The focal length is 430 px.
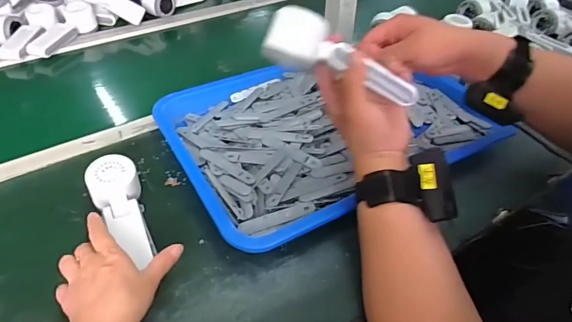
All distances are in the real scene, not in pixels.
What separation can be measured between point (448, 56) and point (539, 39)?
1.516ft

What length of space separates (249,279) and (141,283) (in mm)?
122

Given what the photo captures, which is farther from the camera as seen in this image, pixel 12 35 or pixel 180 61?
pixel 180 61

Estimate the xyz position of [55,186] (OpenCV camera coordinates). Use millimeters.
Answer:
(-301, 34, 550)

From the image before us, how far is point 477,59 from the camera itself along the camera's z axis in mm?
518

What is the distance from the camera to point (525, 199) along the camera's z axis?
0.594 m

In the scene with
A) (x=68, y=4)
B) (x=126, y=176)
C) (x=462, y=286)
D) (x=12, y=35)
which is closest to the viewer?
(x=462, y=286)

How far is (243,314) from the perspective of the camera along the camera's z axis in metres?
0.438

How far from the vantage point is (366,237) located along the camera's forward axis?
439 millimetres

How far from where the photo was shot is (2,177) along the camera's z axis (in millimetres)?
570

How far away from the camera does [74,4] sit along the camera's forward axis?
90.1 cm

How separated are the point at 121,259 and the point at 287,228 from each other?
17.8cm

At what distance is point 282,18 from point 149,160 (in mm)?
290

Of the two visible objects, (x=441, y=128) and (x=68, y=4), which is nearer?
(x=441, y=128)

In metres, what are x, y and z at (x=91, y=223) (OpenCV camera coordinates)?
(-0.205, 0.065, 0.446)

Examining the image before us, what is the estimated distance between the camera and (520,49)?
51.5 cm

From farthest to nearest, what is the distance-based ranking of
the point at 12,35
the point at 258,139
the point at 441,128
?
the point at 12,35, the point at 441,128, the point at 258,139

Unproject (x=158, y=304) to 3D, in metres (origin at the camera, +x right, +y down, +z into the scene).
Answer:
(-0.131, 0.148, 0.439)

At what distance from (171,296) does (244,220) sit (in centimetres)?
11.4

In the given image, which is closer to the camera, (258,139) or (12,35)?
(258,139)

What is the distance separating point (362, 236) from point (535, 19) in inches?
30.76

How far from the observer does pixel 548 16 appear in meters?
0.922

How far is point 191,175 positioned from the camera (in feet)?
1.744
